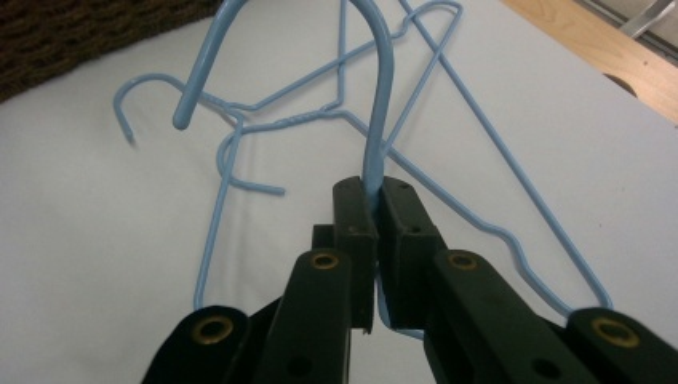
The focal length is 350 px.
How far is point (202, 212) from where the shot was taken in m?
0.23

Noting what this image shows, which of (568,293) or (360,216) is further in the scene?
(568,293)

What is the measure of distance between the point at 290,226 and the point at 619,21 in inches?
65.99

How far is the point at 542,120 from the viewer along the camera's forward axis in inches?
10.80

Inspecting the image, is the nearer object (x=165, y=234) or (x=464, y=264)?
(x=464, y=264)

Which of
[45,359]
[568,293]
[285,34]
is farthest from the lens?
[285,34]

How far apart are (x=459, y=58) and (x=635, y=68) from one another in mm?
187

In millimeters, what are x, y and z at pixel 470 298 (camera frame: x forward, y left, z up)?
(60, -23, -18)

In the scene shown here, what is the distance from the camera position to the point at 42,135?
24.0 centimetres

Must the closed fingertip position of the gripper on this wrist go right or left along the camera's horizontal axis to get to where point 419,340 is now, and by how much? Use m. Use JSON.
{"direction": "right", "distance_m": 0.038}

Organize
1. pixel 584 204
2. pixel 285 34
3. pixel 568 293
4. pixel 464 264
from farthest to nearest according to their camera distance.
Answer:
pixel 285 34
pixel 584 204
pixel 568 293
pixel 464 264

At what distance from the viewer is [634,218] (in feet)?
0.80

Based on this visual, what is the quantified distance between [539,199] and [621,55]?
21.7 centimetres

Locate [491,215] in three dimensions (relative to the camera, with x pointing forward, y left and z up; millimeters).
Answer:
(238, -105, -16)

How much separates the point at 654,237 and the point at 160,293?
32.7 centimetres

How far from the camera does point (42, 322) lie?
19.3 cm

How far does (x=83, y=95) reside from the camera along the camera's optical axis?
0.838ft

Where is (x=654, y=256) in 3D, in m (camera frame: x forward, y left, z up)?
(0.233, -0.214, -0.044)

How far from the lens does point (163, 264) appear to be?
0.21 m

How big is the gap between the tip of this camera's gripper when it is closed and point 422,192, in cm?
13.9

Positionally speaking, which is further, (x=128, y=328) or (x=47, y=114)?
(x=47, y=114)

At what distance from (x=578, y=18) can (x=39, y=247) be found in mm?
503

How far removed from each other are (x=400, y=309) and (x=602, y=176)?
10.21 inches

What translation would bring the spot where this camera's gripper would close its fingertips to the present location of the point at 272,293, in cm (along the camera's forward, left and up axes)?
(9.5, 4.8, -5.4)

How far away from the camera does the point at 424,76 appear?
11.16 inches

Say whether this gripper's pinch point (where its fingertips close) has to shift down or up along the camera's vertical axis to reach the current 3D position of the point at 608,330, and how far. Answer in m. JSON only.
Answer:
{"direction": "down", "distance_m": 0.016}

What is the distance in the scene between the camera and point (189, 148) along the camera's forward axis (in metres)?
0.24
